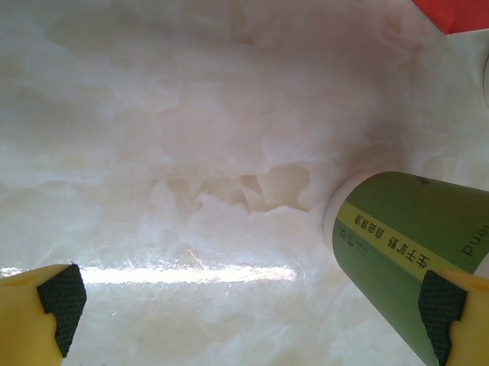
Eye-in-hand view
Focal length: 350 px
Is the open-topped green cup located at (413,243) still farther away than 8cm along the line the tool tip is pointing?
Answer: No
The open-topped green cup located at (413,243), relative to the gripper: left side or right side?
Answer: right
